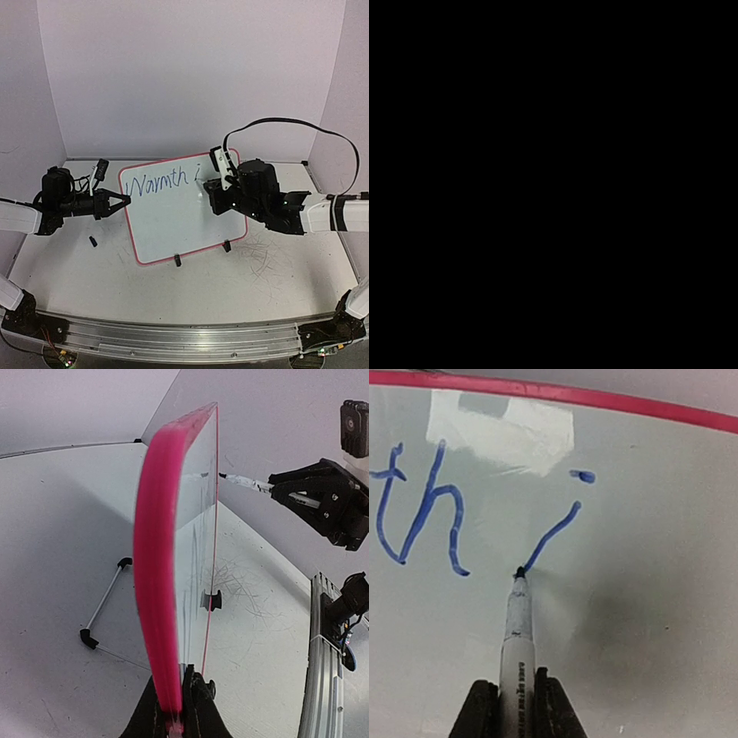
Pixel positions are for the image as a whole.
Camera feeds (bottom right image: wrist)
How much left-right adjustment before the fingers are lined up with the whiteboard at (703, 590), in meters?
Right 0.068 meters.

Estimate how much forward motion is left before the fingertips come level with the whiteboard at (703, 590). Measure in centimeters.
About 4.0 centimeters.

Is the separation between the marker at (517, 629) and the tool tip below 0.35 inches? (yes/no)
No.

